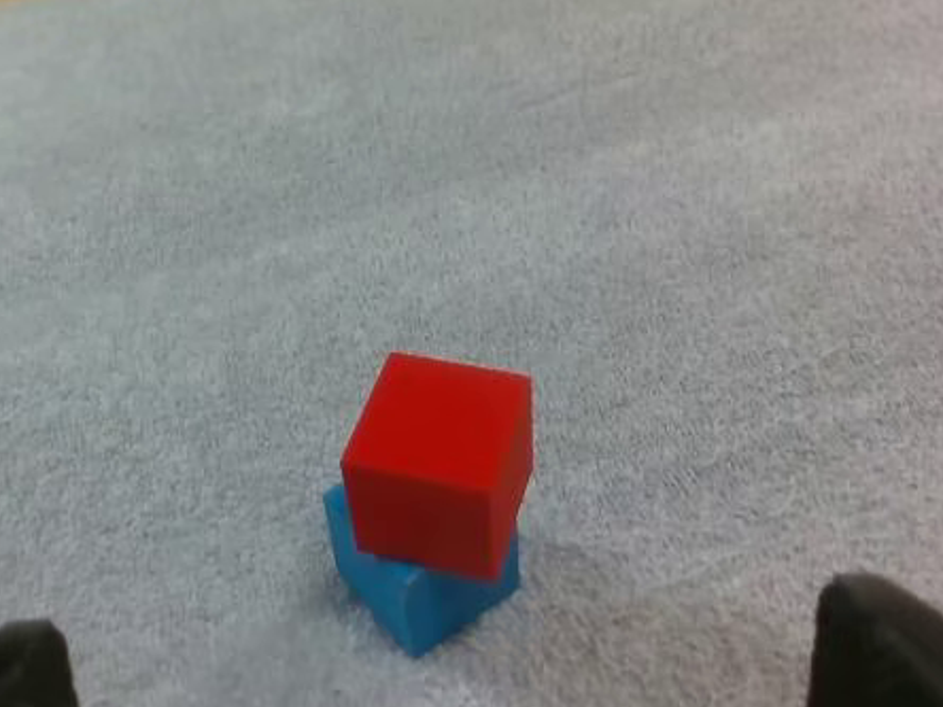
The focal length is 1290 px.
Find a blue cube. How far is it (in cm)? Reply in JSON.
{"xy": [421, 606], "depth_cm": 25.7}
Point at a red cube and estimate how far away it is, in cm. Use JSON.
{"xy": [436, 466], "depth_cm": 22.4}
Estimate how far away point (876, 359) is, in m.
0.317
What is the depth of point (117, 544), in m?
0.297
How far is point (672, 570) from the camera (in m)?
0.277
